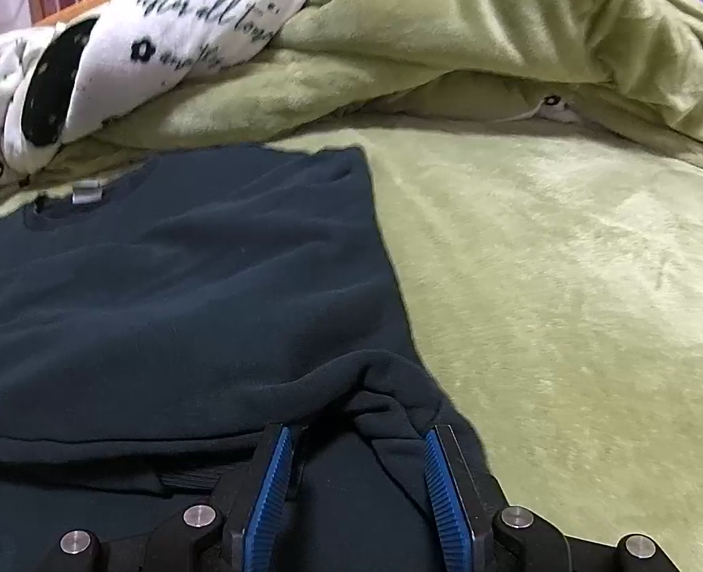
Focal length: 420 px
[request] Quick one: depth of point (x=130, y=273)? (Unit: centimeters) Tell me briefly.
[reply] From where the picture was taken, point (x=130, y=273) is about 24.9 cm away.
[request] How far is point (x=228, y=31) from where the picture was taken? (Unit: centimeters) Tell me briefly.
[reply] Along the camera's viewing axis, point (x=228, y=31) is 35.2 cm out.
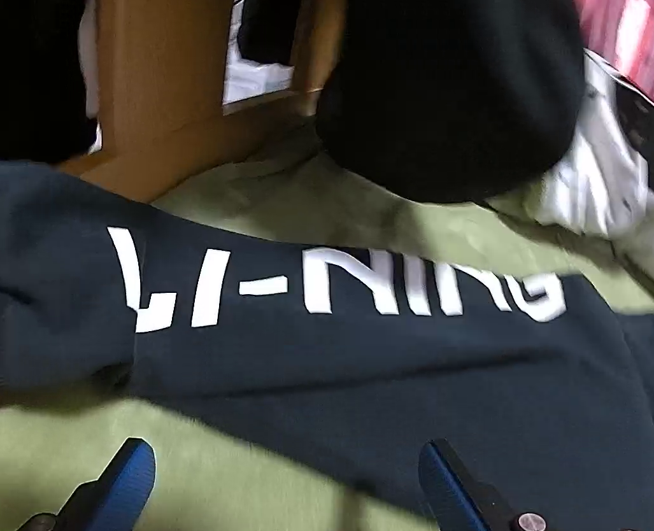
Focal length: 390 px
[request] Quick one: depth of point (x=187, y=88)? (Unit: centimeters) Tell me briefly.
[reply] From where the picture was taken, point (x=187, y=88) is about 22.2 cm away.
[request] How far is point (x=589, y=256) from where the picture was taken? (Unit: centimeters) Tell me briefly.
[reply] Along the camera's viewing axis, point (x=589, y=256) is 40.3 cm out.
